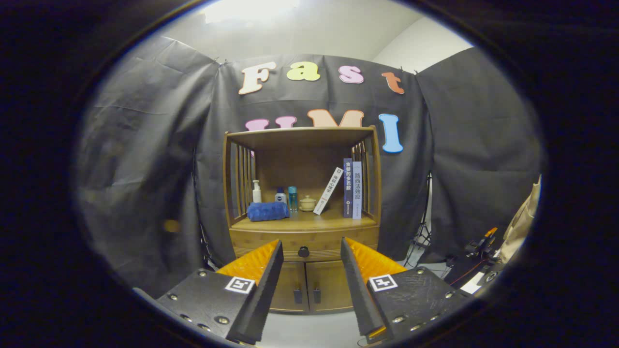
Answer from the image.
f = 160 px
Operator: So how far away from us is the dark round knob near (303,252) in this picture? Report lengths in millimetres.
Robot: That's 477 mm.
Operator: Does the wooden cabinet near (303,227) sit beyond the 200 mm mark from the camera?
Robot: yes
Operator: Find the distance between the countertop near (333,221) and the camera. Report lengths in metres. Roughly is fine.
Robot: Maybe 0.59 m.
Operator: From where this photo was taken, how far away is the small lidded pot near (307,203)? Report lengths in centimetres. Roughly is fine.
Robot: It's about 77 cm away.
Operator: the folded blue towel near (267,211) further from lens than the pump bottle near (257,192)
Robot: no
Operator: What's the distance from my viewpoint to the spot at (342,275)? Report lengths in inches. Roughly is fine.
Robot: I'd say 20 in.
